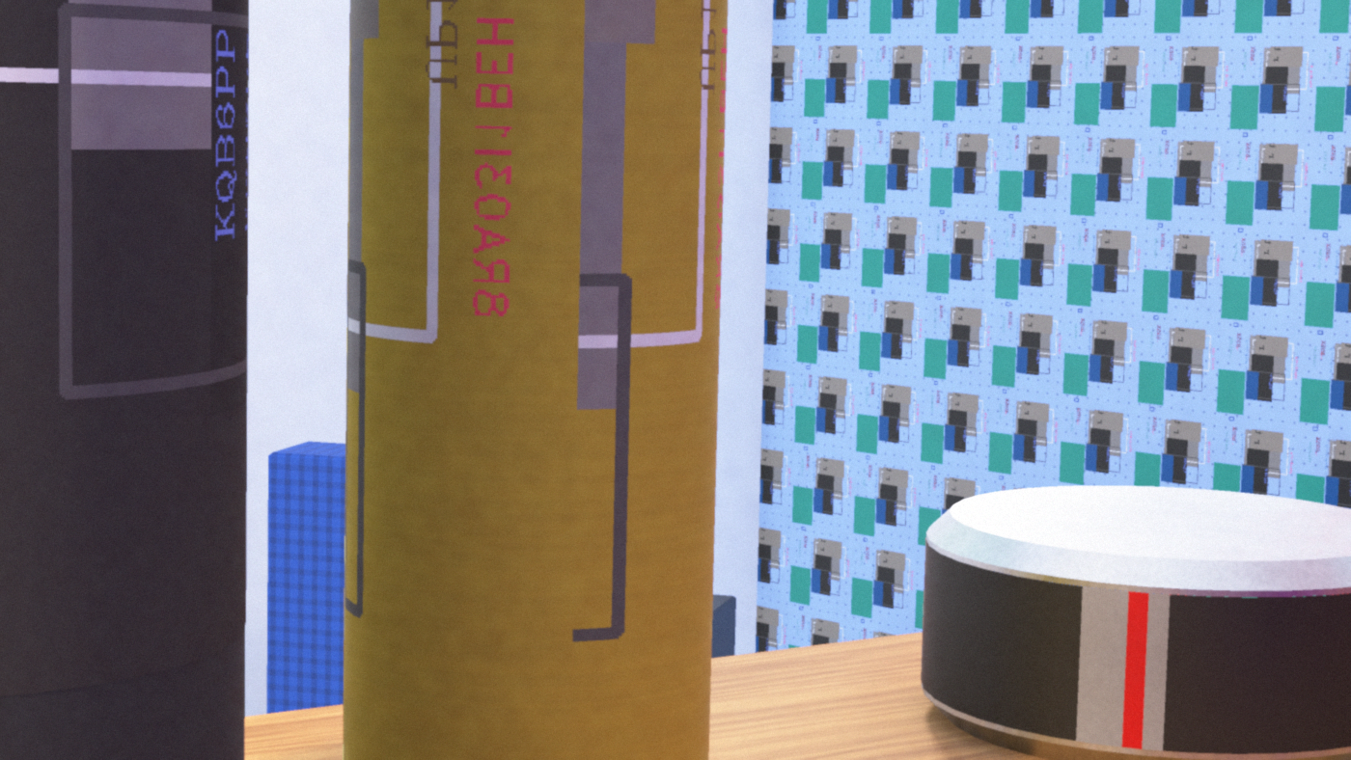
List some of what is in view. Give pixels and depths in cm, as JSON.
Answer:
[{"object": "can", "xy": [1142, 624], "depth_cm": 39.6}]

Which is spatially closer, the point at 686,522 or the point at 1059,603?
the point at 686,522

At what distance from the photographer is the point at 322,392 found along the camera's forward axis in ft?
13.818

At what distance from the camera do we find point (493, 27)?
33.1cm

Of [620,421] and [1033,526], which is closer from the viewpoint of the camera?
[620,421]

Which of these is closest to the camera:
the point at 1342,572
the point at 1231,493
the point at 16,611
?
the point at 16,611

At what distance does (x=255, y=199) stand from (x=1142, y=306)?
4.967ft

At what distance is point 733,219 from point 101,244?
4.624 metres

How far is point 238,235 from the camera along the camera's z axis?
0.295 m

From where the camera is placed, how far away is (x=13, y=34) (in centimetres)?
26.3

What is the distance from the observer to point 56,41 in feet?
0.871

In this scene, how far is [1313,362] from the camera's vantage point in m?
4.123

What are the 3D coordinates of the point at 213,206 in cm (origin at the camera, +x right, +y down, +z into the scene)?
(-5.2, -2.0, 28.7)

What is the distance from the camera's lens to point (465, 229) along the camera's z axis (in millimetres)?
335

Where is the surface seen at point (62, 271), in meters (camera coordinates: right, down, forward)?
(-0.065, -0.012, 0.269)

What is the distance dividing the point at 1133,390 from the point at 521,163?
162.25 inches

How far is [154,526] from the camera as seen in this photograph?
28.1 centimetres

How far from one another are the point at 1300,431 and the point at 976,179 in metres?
0.788
